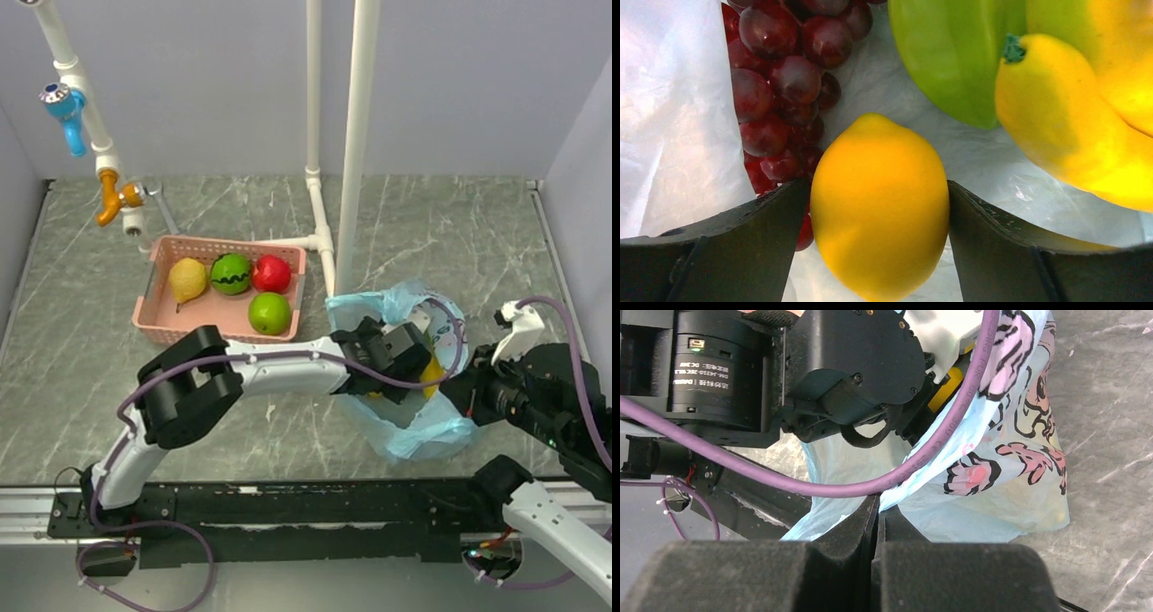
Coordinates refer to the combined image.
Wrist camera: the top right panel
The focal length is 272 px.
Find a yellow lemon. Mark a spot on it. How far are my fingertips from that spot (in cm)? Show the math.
Where the fingertips would meet: at (874, 184), depth ≈ 14.9 cm
Yellow lemon: at (879, 215), depth ≈ 11.1 cm
Ahead = object depth − fingertip depth = 11.1 − 14.9 = -3.8 cm
Right of the fingertips ≈ 0.3 cm
Down from the fingertips ≈ 0.8 cm
Distance = √(ahead² + right² + down²) = √((-3.8)² + 0.3² + 0.8²) = 3.9 cm
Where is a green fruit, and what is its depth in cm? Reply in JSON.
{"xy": [952, 57], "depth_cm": 11.3}
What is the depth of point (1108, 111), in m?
0.09
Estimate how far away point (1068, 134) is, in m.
0.09
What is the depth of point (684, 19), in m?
0.15
